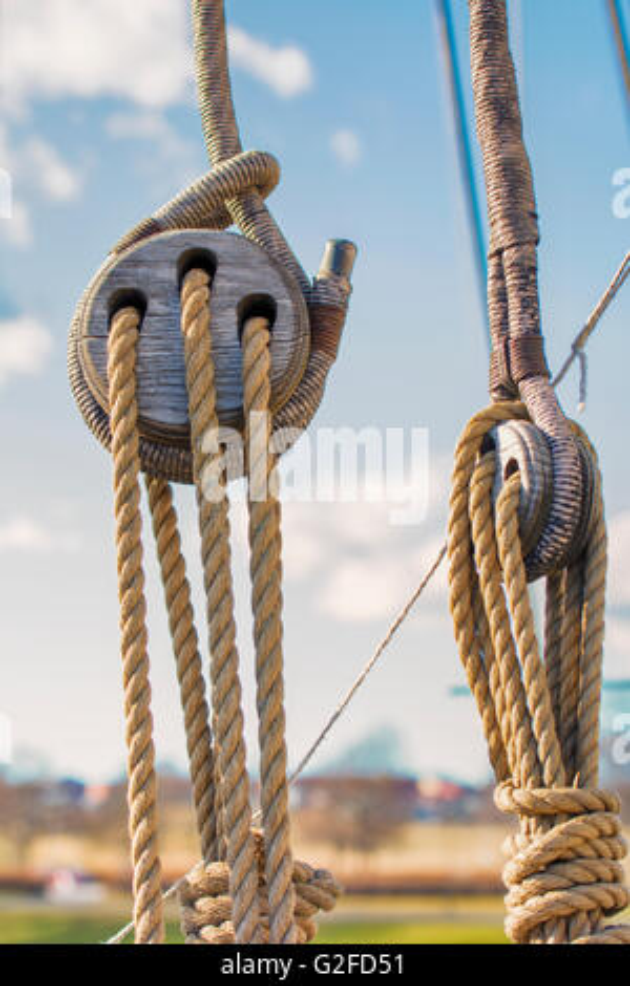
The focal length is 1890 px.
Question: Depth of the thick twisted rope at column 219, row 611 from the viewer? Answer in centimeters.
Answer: It's 132.2 cm away.

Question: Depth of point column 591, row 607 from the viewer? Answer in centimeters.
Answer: It's 143.4 cm away.

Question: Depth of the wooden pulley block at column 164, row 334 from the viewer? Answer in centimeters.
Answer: It's 139.8 cm away.

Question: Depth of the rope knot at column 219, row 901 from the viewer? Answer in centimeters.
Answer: It's 135.2 cm away.

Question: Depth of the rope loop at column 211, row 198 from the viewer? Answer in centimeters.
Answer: It's 150.4 cm away.

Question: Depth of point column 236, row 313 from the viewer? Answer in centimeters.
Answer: It's 140.1 cm away.

